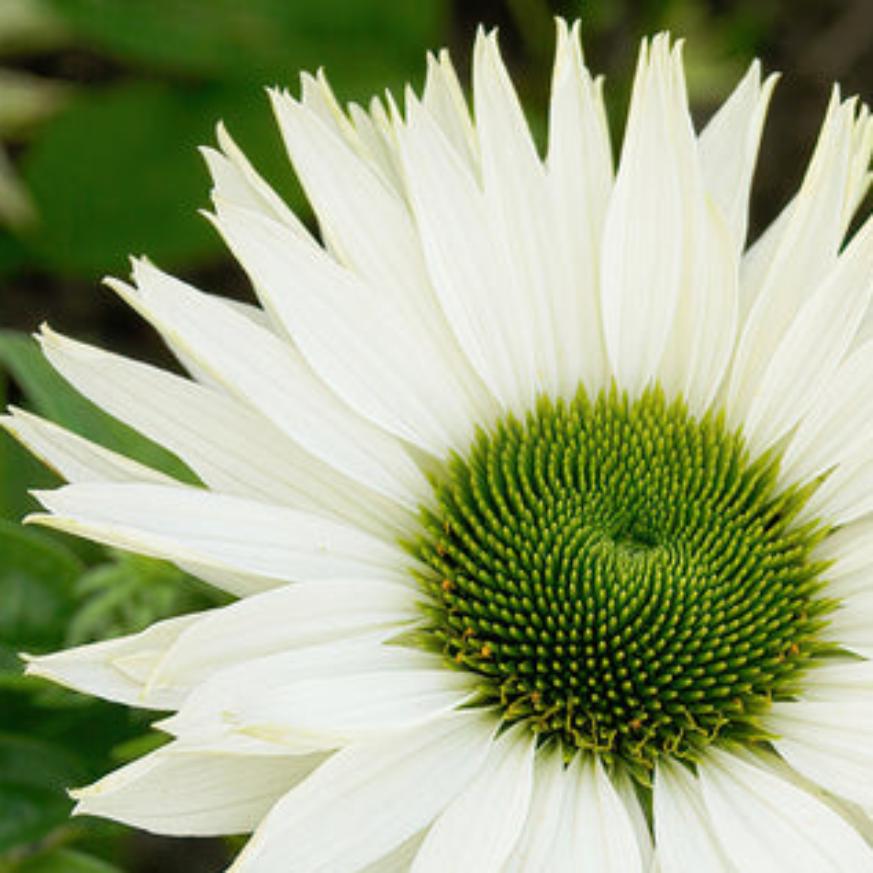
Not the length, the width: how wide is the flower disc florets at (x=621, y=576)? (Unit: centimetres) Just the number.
3.3
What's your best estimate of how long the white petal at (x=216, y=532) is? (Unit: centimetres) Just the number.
3.0
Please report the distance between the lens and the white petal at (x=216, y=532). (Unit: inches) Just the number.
9.6
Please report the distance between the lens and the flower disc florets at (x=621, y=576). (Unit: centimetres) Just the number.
27.0
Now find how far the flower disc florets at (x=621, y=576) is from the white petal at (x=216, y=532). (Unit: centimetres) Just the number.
4.3
